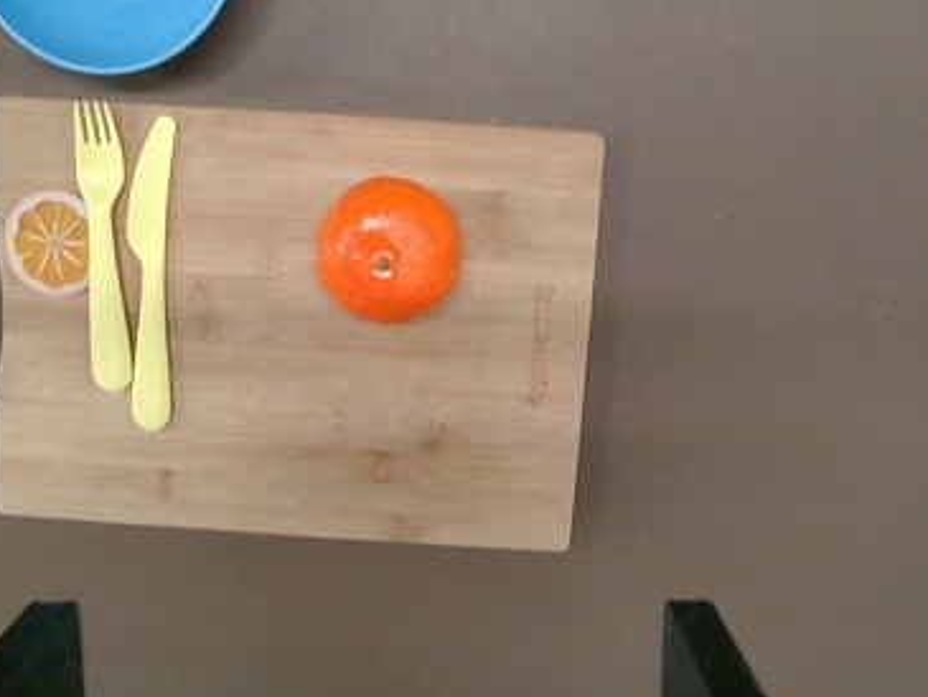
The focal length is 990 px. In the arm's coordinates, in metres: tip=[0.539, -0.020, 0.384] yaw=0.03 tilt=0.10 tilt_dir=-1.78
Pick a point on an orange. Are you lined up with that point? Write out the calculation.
Orange: at (387, 240)
Going straight down, the gripper lands at: (432, 258)
Gap right in the picture ≈ -0.022 m
Gap up in the picture ≈ 0.010 m
Picture right, in the arm's axes = (cos(yaw), sin(yaw)) = (cos(0.03), sin(0.03)) = (1.000, 0.030)
Picture up, in the arm's axes = (-sin(yaw), cos(yaw)) = (-0.030, 1.000)
Move = gap right × picture right + gap up × picture up = -0.022 × (1.000, 0.030) + 0.010 × (-0.030, 1.000) = (-0.022, 0.009) m
Goal = tip + move = (0.539, -0.020) + (-0.022, 0.009) = (0.517, -0.011) m
Length of the move = √((-0.022)² + 0.009²) = 0.024 m
Lined up (within 0.02 m)? 0.024 ≥ 0.02, so no
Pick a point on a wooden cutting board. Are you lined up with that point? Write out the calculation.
Wooden cutting board: at (324, 423)
Going straight down, the gripper lands at: (432, 258)
Gap right in the picture ≈ -0.065 m
Gap up in the picture ≈ -0.103 m
Picture right, in the arm's axes = (cos(yaw), sin(yaw)) = (cos(0.03), sin(0.03)) = (1.000, 0.030)
Picture up, in the arm's axes = (-sin(yaw), cos(yaw)) = (-0.030, 1.000)
Move = gap right × picture right + gap up × picture up = -0.065 × (1.000, 0.030) + (-0.103) × (-0.030, 1.000) = (-0.062, -0.105) m
Goal = tip + move = (0.539, -0.020) + (-0.062, -0.105) = (0.477, -0.125) m
Length of the move = √((-0.062)² + (-0.105)²) = 0.122 m
Lined up (within 0.02 m)? 0.122 ≥ 0.02, so no
